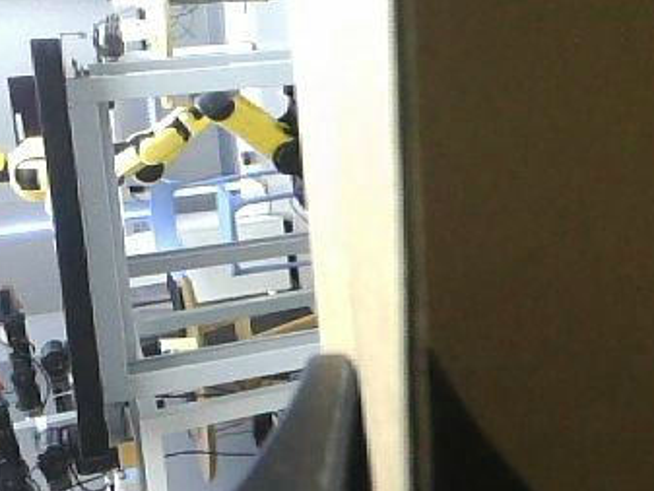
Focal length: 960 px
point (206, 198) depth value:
545.4 cm
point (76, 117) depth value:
182.1 cm
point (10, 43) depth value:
568.9 cm
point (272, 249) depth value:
334.8 cm
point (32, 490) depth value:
186.0 cm
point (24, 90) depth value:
506.3 cm
